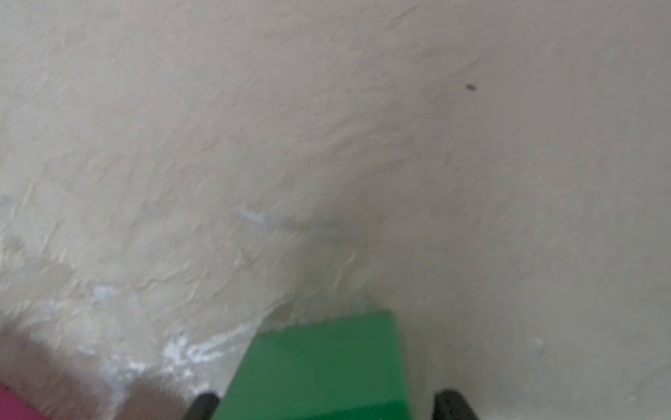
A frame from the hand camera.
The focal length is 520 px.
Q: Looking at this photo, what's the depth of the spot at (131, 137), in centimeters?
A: around 12.0 centimeters
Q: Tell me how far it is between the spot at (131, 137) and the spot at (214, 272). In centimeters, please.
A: around 3.5 centimeters
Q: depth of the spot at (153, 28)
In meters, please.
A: around 0.117 meters
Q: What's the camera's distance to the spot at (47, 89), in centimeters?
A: around 12.0 centimeters
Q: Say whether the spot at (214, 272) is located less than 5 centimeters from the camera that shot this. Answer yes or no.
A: no
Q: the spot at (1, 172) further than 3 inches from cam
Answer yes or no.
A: yes
